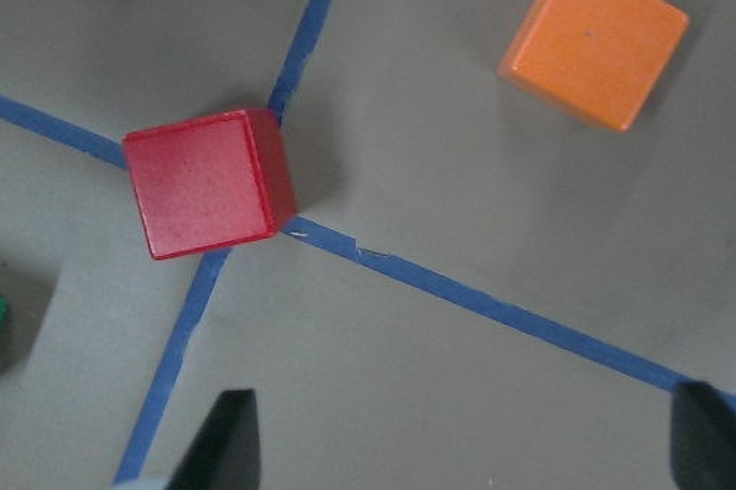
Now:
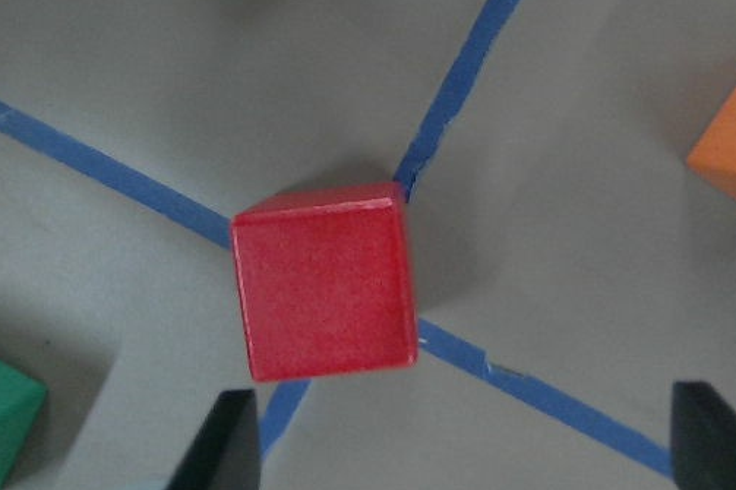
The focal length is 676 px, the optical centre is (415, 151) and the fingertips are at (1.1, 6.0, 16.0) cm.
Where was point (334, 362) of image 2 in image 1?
[210, 240]
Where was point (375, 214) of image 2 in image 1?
[232, 121]
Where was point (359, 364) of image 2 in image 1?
[229, 240]
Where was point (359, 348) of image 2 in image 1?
[229, 228]
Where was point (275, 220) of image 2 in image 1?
[156, 134]
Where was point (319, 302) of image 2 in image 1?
[195, 195]
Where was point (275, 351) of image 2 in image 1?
[166, 236]
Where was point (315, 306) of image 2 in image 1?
[193, 199]
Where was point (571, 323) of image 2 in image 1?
[421, 210]
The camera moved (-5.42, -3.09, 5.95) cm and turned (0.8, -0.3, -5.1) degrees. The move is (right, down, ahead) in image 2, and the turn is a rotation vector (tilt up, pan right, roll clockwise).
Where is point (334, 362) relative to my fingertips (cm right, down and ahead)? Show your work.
Same point in image 1: (210, 240)
Lens distortion: small
Without the rotation = (210, 240) rotated by (-0.8, 0.3, 5.1) degrees = (206, 231)
Disparity in y = 231 − 362 = -131 px
Pixels from centre = 231 − 151 = 80 px
Depth = (focal length × move down − pixels from centre × move ahead) / disparity = (676 × (-3.09) − 80 × 5.95) / (-131) = (-2088.84 − 476) / (-131) = -2564.84 / (-131) = 19.6 cm
Right of the camera = (x − centre x) × depth / focal length = (334 − 415) × 19.6 / 676 = -2.3 cm
Down from the camera = (y − centre y) × depth / focal length = (362 − 151) × 19.6 / 676 = 6.1 cm
From the fingertips = (right, down, depth) − fingertips = (-2.3, 6.1, 19.6) − (1.1, 6.0, 16.0) = (-3.4, 0.1, 3.6) cm
Between the fingers? no
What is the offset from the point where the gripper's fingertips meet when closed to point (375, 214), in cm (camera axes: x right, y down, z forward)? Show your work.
Same point in image 1: (232, 121)
Lens distortion: small
Without the rotation = (232, 121) rotated by (-0.8, 0.3, 5.1) degrees = (239, 115)
Disparity in x = 239 − 375 = -136 px
Pixels from centre = 239 − 415 = -176 px
Depth = (focal length × move right − pixels from centre × move ahead) / disparity = (676 × (-5.42) − (-176) × 5.95) / (-136) = (-3663.92 − (-1047.2)) / (-136) = -2616.72 / (-136) = 19.2 cm
Right of the camera = (x − centre x) × depth / focal length = (375 − 415) × 19.2 / 676 = -1.1 cm
Down from the camera = (y − centre y) × depth / focal length = (214 − 151) × 19.2 / 676 = 1.8 cm
From the fingertips = (right, down, depth) − fingertips = (-1.1, 1.8, 19.2) − (1.1, 6.0, 16.0) = (-2.2, -4.2, 3.2) cm
Between the fingers? no
